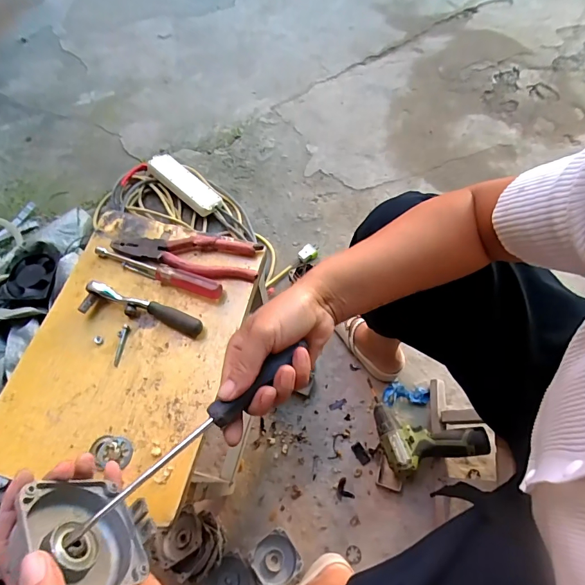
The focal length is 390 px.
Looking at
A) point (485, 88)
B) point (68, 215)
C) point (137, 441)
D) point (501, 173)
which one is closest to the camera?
point (137, 441)

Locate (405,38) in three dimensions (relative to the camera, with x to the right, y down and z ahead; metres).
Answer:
(0.416, -0.937, 1.428)

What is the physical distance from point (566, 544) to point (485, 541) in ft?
0.60

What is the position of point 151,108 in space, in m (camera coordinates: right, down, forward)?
(-0.474, -0.616, 1.301)

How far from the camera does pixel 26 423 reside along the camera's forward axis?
41.8cm

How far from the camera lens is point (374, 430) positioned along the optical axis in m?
0.82

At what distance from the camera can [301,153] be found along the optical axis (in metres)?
1.16

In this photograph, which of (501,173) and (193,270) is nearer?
(193,270)

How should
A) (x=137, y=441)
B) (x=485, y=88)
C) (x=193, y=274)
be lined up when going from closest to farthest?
(x=137, y=441) < (x=193, y=274) < (x=485, y=88)

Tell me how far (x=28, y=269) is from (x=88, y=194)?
1.168 ft

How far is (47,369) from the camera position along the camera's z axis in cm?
44.8

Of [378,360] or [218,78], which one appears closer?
[378,360]

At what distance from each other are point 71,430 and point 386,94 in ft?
4.17

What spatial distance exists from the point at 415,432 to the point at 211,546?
1.418 ft

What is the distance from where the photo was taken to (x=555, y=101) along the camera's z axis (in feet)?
4.00

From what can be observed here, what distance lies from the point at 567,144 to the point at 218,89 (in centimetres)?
109.5

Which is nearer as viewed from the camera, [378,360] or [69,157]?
[378,360]

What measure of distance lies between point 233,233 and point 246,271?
588 millimetres

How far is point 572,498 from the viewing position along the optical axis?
250 mm

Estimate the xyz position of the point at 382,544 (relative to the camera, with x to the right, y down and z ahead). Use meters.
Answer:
(0.173, 0.483, 0.742)

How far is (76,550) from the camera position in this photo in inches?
10.35

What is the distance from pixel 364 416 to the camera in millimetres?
839

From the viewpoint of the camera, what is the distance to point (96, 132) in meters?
1.22
